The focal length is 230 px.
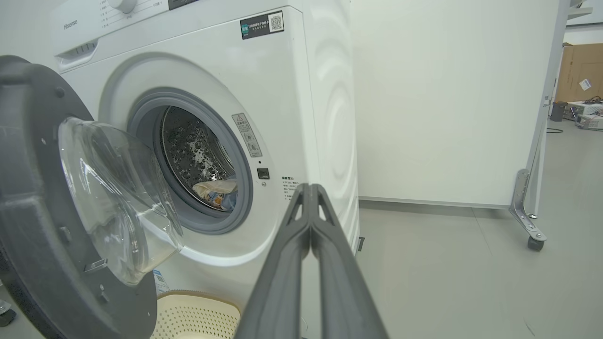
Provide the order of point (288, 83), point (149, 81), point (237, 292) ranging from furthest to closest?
point (237, 292), point (149, 81), point (288, 83)

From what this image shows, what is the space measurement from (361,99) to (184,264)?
0.76m

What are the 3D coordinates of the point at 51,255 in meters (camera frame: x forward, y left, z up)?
(0.193, 0.217, -0.078)

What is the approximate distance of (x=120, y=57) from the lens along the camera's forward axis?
0.39m

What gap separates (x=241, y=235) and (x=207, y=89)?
28.9 centimetres

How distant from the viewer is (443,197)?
2.914 feet

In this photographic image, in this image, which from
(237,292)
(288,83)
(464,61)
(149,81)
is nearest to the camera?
(288,83)

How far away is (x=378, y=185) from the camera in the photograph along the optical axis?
0.96m

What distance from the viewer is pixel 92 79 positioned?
0.43 m

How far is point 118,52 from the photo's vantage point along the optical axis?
0.39 metres

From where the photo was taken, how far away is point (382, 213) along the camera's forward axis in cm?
101.3

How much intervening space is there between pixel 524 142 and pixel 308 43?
83.4 centimetres

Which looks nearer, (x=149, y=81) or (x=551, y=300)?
(x=149, y=81)

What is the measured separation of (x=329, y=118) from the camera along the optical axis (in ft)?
1.43

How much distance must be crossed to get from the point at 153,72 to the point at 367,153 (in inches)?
29.56

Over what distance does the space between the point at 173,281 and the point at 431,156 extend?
3.051 ft

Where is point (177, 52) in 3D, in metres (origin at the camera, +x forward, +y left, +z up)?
(0.352, 0.185, 0.175)

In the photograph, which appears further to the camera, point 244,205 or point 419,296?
point 419,296

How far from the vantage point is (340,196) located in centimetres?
54.0

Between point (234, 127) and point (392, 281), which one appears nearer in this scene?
point (234, 127)

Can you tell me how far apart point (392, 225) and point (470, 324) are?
16.53 inches

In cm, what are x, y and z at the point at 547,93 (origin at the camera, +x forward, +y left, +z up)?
(64.8, -73.7, 21.6)

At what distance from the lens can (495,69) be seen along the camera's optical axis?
0.68 meters
